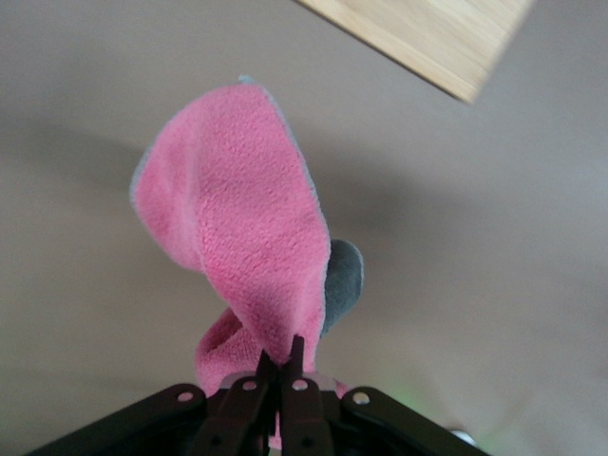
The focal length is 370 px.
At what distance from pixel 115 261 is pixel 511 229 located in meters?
0.586

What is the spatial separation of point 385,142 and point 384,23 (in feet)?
0.448

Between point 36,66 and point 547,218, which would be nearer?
point 36,66

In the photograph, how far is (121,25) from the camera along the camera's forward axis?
1.190 ft

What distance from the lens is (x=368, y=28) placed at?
1.317ft

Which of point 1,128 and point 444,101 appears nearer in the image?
point 1,128

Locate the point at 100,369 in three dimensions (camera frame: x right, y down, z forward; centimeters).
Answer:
(-30.6, 20.3, 54.0)

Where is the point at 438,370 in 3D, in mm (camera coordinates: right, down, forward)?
(252, 267, 703)

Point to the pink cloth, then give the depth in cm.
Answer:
[237,209], 13.5 cm

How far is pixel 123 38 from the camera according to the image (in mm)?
368

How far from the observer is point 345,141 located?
465mm

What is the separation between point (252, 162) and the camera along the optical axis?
138 mm

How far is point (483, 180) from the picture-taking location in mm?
533

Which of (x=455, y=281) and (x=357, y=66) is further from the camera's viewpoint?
(x=455, y=281)

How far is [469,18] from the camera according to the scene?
1.376 feet

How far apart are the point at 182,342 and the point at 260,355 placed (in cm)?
45.7

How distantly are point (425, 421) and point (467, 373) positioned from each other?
0.727m

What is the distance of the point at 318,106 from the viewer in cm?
43.9
